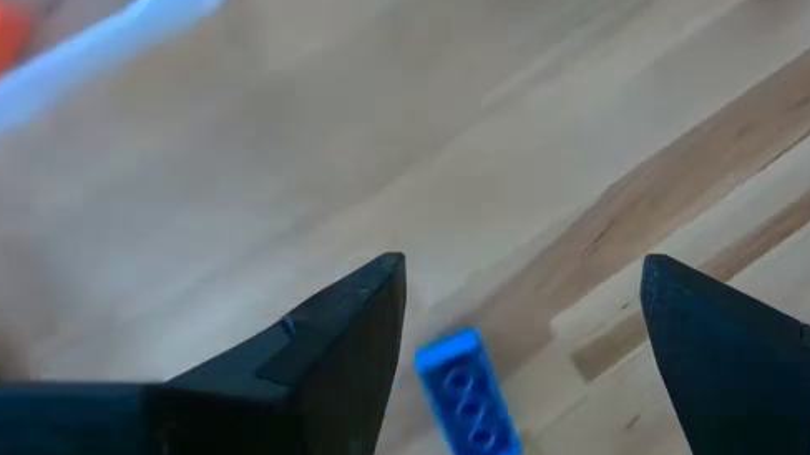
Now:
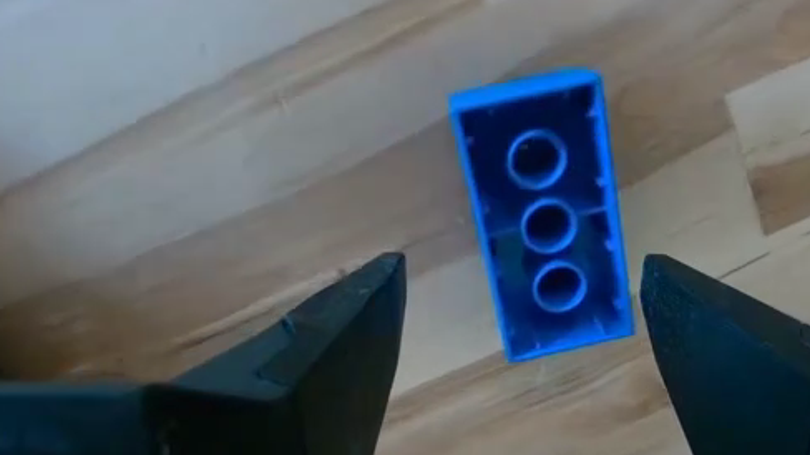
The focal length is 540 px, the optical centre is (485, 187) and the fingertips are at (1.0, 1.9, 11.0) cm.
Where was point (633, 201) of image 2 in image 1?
[508, 388]
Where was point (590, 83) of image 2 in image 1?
[474, 347]
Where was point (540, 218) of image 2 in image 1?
[465, 409]
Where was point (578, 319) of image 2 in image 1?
out of view
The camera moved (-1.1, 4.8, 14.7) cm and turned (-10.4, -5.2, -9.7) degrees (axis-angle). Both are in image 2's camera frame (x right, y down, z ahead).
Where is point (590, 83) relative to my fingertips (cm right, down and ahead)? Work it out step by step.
Match in image 1: (474, 347)
Lens distortion: small
Corrected for the turn = (474, 347) rotated by (10.4, 5.2, 9.7) degrees = (505, 245)
Shift in y = 245 - 83 = 162 px
Pixels from centre = 245 - 187 = 58 px
Depth = (focal length * move down - pixels from centre * move ahead) / shift = (540 * 4.8 - 58 * 14.7) / 162 = (2592 - 852.6) / 162 = 1739.4 / 162 = 10.7 cm
Right of the camera = (x - centre x) * depth / focal length = (590 - 485) * 10.7 / 540 = 2.1 cm
Down from the camera = (y - centre y) * depth / focal length = (83 - 187) * 10.7 / 540 = -2.1 cm
From the fingertips = (right, down, depth) - fingertips = (2.1, -2.1, 10.7) - (1.0, 1.9, 11.0) = (1.1, -4.0, -0.3) cm
Between the fingers? no
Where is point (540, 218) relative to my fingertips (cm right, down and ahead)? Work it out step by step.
Match in image 1: (465, 409)
Lens distortion: small
Corrected for the turn = (465, 409) rotated by (10.4, 5.2, 9.7) degrees = (487, 299)
Shift in y = 299 - 218 = 81 px
Pixels from centre = 299 - 187 = 112 px
Depth = (focal length * move down - pixels from centre * move ahead) / shift = (540 * 4.8 - 112 * 14.7) / 81 = (2592 - 1646.4) / 81 = 945.6 / 81 = 11.7 cm
Right of the camera = (x - centre x) * depth / focal length = (540 - 485) * 11.7 / 540 = 1.2 cm
Down from the camera = (y - centre y) * depth / focal length = (218 - 187) * 11.7 / 540 = 0.7 cm
From the fingertips = (right, down, depth) - fingertips = (1.2, 0.7, 11.7) - (1.0, 1.9, 11.0) = (0.2, -1.2, 0.7) cm
Between the fingers? maybe
